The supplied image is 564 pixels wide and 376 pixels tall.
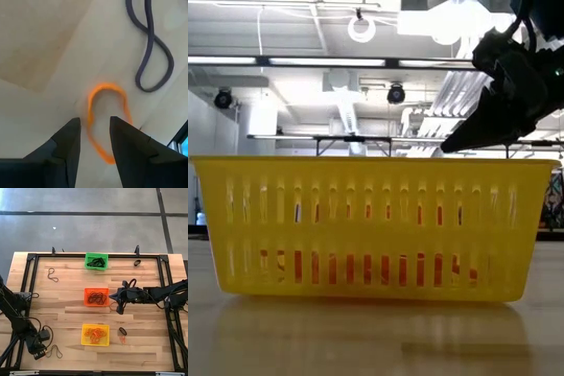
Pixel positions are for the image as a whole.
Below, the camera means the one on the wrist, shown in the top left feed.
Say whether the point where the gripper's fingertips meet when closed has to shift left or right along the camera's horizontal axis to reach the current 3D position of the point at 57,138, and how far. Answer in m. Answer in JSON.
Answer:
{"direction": "left", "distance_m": 0.018}

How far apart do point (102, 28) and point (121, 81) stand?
0.118 ft

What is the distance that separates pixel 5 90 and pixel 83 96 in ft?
0.142

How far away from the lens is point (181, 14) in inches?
4.22

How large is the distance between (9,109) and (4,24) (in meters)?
0.041

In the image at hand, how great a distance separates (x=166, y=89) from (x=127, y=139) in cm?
7.4

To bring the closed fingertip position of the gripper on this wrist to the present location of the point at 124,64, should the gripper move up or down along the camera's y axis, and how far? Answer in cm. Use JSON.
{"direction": "up", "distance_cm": 3.8}

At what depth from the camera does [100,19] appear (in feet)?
0.283

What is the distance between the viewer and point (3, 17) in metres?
0.067

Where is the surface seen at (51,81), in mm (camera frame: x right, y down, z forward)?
(-22, -7, 89)

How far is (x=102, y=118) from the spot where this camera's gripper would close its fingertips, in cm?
0.8

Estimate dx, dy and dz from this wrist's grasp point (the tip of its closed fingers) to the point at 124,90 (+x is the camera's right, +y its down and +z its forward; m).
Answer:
(0.018, -0.023, 0.004)

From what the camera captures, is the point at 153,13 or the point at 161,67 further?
the point at 161,67

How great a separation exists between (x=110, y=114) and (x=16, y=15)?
82 millimetres

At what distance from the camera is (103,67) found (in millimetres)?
99

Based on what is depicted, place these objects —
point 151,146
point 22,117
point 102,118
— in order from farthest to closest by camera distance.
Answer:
point 102,118 → point 22,117 → point 151,146

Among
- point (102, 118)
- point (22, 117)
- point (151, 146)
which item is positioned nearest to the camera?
point (151, 146)

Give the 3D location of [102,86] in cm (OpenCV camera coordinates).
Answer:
(0.5, -0.4, 10.4)

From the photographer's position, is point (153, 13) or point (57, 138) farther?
point (153, 13)

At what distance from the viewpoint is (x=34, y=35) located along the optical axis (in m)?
0.076

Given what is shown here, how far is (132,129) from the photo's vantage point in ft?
0.283

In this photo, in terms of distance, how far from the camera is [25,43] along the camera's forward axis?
7.5 cm

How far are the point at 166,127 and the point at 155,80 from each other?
0.185 ft

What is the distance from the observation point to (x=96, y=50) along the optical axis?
0.093 metres

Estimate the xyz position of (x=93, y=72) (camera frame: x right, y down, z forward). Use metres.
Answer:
(-0.001, -0.012, 0.098)

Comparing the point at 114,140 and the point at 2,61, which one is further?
the point at 114,140

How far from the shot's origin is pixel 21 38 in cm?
7.4
